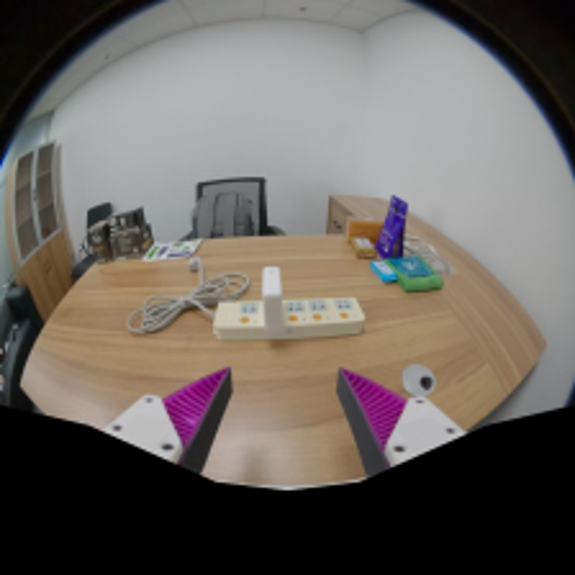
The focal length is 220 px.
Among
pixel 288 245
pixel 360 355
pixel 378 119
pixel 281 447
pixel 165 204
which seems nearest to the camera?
pixel 281 447

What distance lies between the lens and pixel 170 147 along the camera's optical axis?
133.3 centimetres

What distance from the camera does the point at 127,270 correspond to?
0.578 metres

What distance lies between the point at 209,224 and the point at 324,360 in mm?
961

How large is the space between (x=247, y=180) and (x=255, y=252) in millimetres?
740

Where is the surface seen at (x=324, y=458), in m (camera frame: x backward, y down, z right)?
(-0.213, 0.211, 0.045)

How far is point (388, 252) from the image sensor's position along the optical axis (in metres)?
0.617

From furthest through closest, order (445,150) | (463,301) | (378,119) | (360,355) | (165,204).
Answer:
1. (165,204)
2. (378,119)
3. (445,150)
4. (463,301)
5. (360,355)

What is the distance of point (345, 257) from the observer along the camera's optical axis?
64.6cm

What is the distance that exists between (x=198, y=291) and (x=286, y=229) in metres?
1.509

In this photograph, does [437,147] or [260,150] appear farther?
[260,150]

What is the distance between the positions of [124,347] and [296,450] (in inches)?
14.03

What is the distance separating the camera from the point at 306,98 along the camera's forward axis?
4.195 feet

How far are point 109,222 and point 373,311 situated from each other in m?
0.864

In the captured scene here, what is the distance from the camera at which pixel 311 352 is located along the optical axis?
0.361 metres

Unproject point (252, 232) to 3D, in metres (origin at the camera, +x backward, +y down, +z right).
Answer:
(-1.241, -0.309, -0.199)

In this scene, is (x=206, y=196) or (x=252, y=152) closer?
(x=206, y=196)

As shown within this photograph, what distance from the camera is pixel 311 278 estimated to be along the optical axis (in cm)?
55.1

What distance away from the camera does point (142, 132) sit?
1.181 m

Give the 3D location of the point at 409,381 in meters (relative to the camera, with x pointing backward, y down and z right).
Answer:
(-0.302, 0.153, 0.197)

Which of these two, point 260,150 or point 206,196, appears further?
point 260,150

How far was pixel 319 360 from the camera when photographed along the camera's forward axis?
0.348 meters

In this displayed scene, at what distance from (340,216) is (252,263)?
0.823 metres
